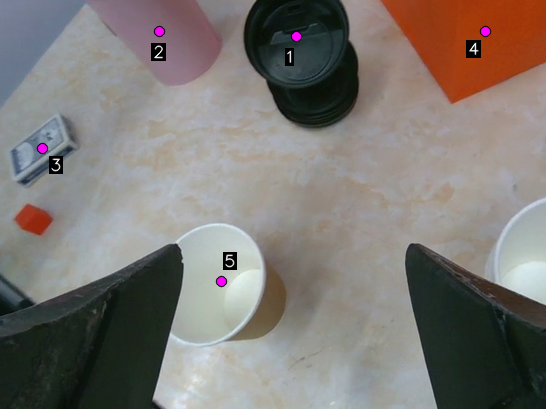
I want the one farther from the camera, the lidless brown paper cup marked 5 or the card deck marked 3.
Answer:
The card deck
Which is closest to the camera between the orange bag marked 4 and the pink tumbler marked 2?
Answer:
The orange bag
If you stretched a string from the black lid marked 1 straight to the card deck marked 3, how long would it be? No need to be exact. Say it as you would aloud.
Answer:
Thirty-nine centimetres
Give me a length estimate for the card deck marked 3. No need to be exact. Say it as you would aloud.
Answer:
Ten centimetres
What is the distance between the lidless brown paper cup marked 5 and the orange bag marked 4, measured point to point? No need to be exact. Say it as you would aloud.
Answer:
Thirty-one centimetres
